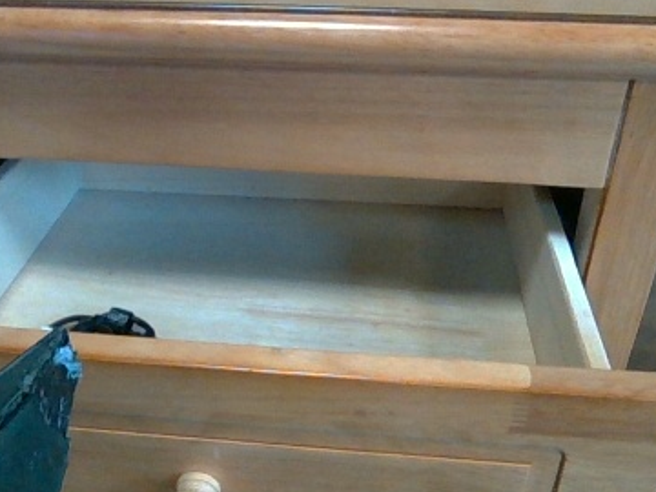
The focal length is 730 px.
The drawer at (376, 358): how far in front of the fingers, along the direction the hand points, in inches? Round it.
5

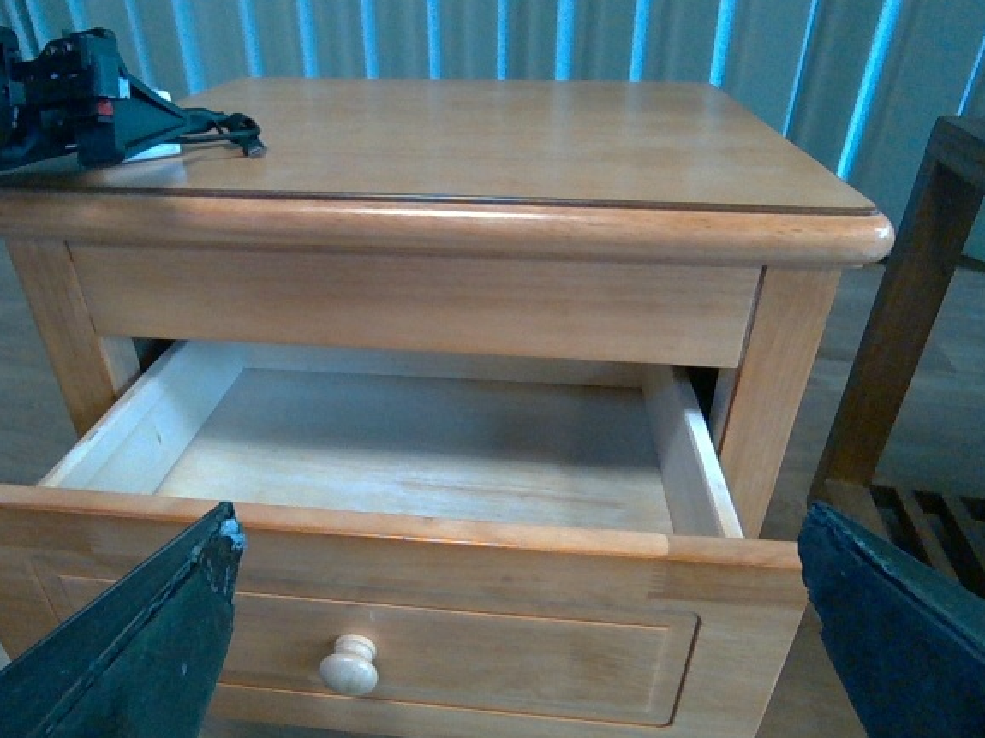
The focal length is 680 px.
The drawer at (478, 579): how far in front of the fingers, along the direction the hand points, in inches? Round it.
5

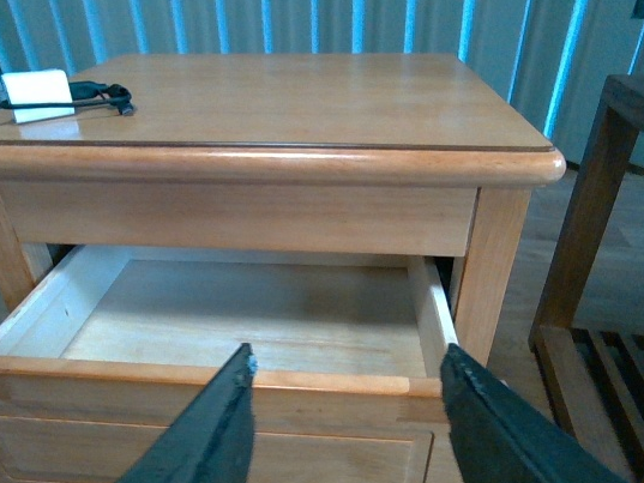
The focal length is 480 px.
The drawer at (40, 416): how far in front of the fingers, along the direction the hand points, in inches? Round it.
5

